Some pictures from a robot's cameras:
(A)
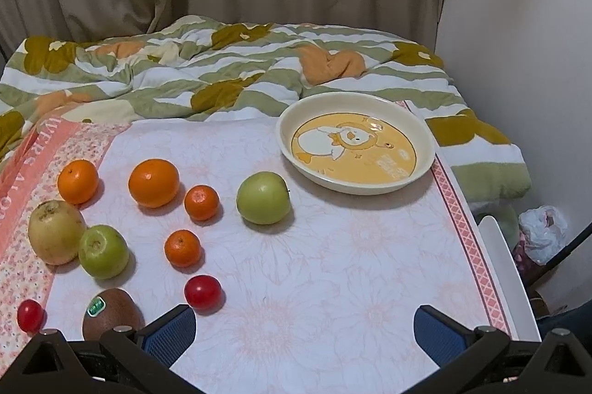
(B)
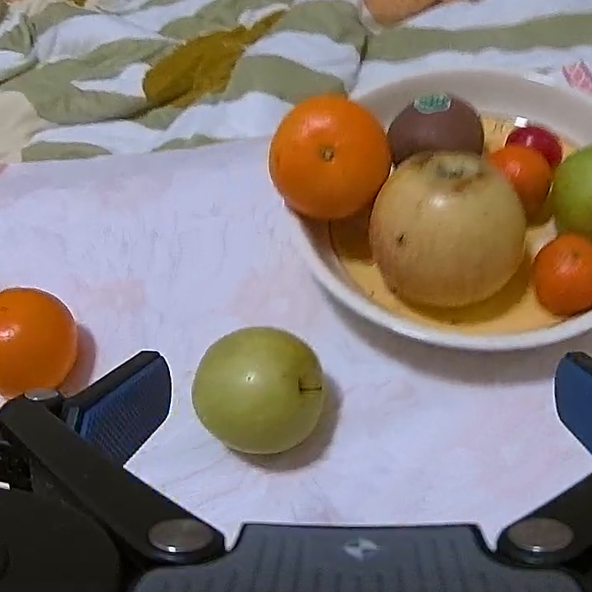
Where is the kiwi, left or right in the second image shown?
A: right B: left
A

